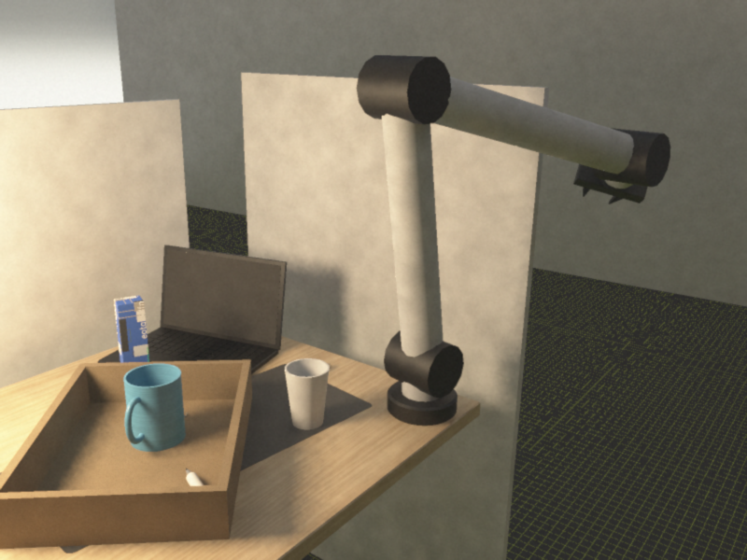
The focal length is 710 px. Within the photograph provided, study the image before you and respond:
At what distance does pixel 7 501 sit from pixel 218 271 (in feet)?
2.34

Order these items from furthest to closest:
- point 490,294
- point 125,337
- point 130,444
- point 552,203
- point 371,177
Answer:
1. point 552,203
2. point 371,177
3. point 490,294
4. point 125,337
5. point 130,444

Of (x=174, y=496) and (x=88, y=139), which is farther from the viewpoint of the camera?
(x=88, y=139)

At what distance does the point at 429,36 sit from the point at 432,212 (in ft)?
12.10

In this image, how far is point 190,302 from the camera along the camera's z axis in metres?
1.56

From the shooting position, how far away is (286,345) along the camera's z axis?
5.046 feet

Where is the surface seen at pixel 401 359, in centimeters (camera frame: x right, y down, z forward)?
(4.8, 13.8, 122.4)

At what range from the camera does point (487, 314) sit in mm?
1419

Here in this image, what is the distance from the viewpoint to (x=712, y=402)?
2.82 meters

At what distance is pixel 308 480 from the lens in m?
1.06

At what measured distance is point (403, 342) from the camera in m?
1.21

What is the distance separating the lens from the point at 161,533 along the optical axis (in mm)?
922

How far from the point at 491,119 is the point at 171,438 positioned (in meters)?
0.71

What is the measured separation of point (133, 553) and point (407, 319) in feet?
1.76

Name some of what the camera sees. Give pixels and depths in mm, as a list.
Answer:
- mug (154, 407): 1102 mm
- cup (307, 391): 1171 mm

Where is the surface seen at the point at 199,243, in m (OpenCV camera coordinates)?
(-1.213, -0.257, 4.937)

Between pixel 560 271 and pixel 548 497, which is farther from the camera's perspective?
pixel 560 271

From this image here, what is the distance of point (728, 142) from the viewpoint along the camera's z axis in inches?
147.11
